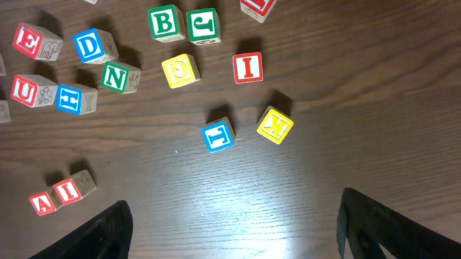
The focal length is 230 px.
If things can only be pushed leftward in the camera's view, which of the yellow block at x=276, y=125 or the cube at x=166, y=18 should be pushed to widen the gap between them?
the cube
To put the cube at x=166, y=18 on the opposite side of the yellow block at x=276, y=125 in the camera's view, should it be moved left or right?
right
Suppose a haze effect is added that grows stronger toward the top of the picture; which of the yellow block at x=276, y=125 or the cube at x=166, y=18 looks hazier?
the cube
